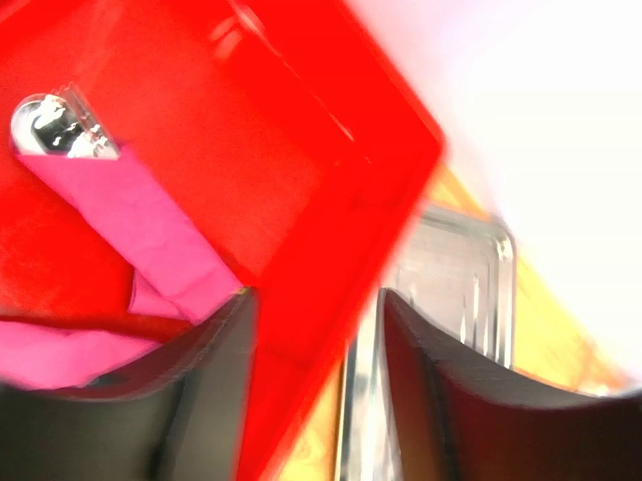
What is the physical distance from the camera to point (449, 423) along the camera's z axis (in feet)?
0.226

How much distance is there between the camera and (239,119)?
34.0 centimetres

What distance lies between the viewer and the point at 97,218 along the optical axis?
0.826ft

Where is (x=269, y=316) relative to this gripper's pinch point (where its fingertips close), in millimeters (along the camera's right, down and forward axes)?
(-39, 39, 192)

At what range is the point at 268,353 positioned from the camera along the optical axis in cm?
32.1

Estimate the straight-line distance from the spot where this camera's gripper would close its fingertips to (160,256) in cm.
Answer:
15.9

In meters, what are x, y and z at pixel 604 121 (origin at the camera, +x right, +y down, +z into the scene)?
(0.250, -0.105, 0.381)

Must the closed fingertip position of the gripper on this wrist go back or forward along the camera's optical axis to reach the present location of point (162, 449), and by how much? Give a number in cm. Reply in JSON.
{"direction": "back", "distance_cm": 8.8}

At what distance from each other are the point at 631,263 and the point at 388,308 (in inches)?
19.73

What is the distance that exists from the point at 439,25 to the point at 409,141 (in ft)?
0.361

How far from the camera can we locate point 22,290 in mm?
249

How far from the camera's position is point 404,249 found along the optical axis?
1.462ft

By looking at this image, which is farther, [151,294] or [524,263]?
[524,263]

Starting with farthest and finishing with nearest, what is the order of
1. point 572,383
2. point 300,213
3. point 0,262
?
point 572,383, point 300,213, point 0,262

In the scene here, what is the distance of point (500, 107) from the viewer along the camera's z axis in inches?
16.48

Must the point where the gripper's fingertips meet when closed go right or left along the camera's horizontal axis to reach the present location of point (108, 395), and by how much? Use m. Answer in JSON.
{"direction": "left", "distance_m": 0.028}

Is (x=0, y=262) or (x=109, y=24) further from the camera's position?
(x=109, y=24)

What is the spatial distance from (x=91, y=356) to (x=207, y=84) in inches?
8.12

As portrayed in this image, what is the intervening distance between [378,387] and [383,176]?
19.3cm

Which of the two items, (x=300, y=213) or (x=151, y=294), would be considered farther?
(x=300, y=213)

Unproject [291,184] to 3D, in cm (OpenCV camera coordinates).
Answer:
(-2.5, -4.7, 36.6)

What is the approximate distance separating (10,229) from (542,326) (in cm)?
59.7

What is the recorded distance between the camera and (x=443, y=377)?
0.077m

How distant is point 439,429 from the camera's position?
7.4 cm

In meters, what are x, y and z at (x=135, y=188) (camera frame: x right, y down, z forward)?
(-0.114, -0.032, 0.265)

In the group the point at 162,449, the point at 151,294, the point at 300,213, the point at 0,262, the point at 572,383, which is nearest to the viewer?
the point at 162,449

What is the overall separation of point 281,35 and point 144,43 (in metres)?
0.108
